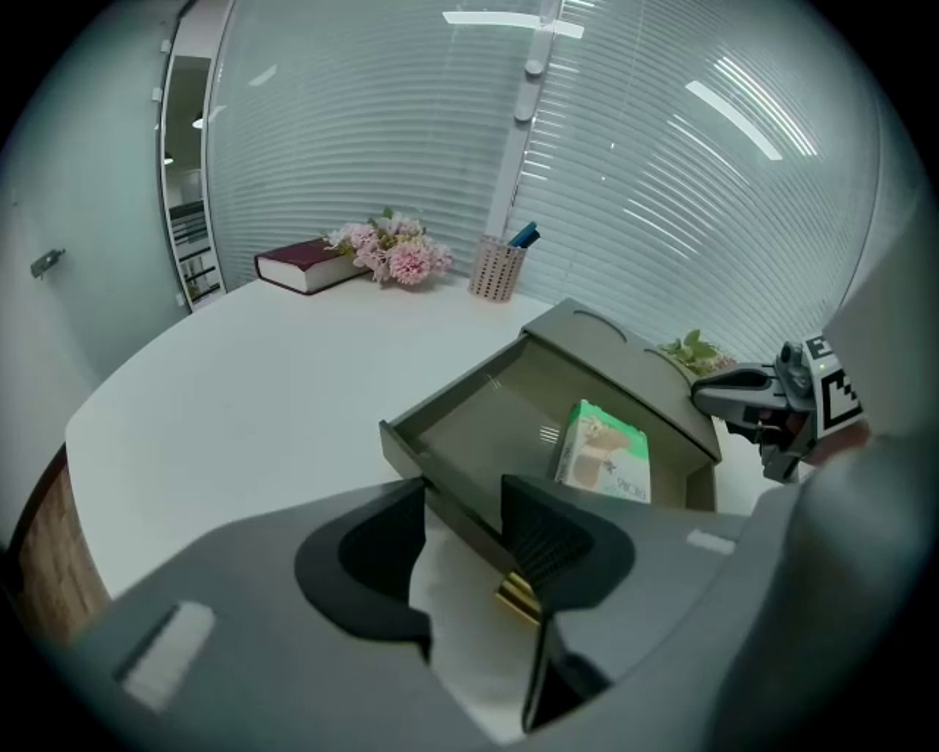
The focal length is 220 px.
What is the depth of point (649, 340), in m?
0.445
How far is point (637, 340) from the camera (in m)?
0.272
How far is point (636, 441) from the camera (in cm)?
15.6
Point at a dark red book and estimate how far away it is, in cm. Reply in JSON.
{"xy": [308, 265], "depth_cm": 25.4}
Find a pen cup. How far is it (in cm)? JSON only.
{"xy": [499, 270], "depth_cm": 33.3}
